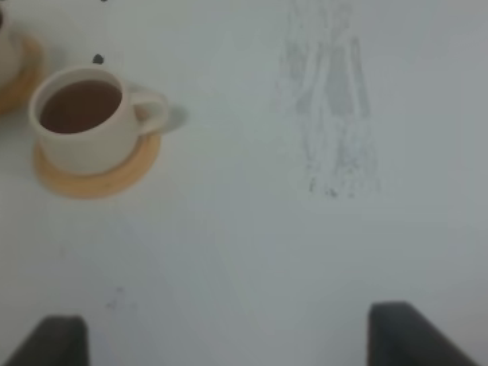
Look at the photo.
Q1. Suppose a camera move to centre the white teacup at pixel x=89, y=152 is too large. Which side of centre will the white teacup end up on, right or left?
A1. right

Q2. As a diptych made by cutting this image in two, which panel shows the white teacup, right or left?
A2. left

